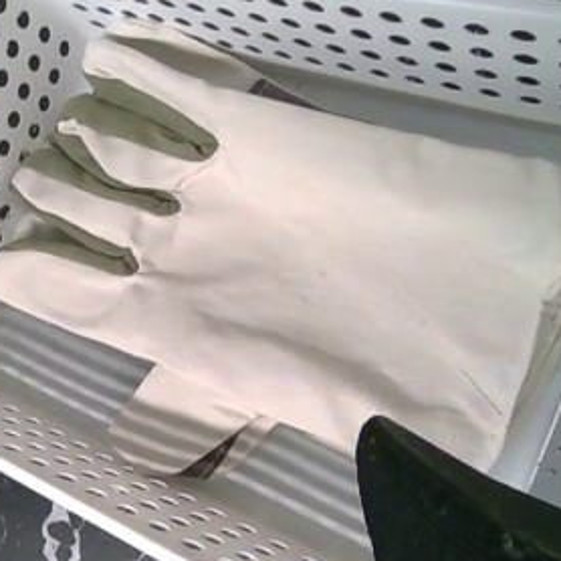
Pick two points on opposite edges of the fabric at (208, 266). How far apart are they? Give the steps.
True span ~ 23.7 cm
Edges: (26, 203), (540, 383)
Apparent span = sqrt((540 - 26)**2 + (383 - 203)**2) = 545 px
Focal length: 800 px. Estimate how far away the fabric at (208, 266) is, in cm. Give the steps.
Depth = focal length * true span / apparent span = 800 * 23.7 / 545 = 34.8 cm
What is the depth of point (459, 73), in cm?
29.2
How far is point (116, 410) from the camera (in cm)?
38.0
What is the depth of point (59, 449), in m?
0.346
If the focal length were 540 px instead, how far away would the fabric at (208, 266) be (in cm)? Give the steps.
Depth = focal length * true span / apparent span = 540 * 23.7 / 545 = 23.5 cm
